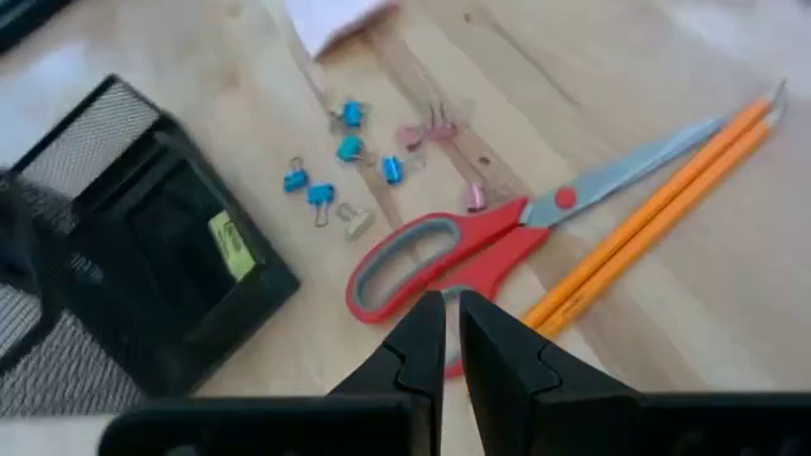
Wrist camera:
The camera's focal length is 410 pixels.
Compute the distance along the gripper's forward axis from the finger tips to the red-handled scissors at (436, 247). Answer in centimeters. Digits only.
10.3
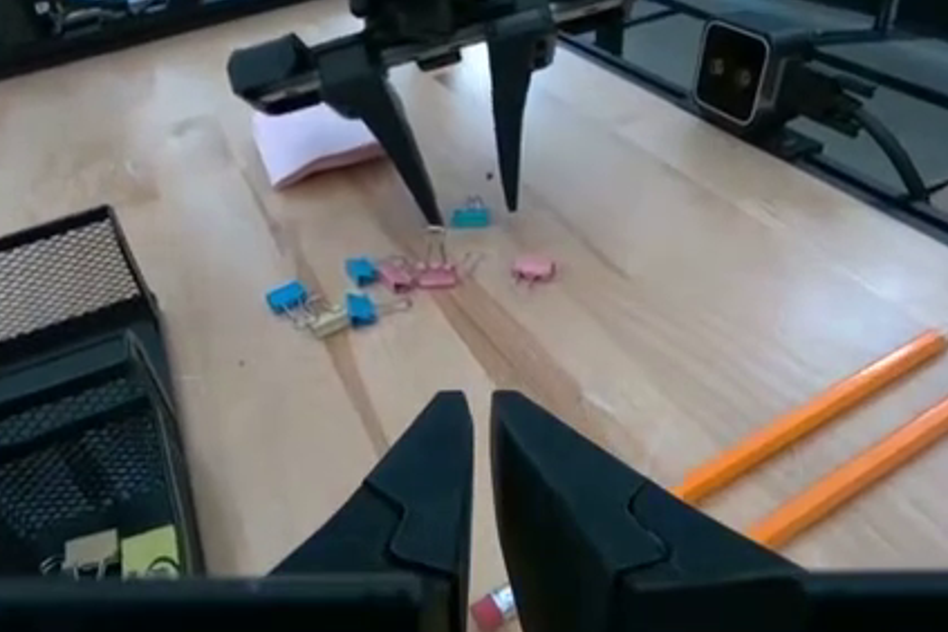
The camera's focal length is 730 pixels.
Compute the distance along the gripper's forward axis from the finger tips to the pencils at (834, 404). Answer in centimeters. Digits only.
10.2
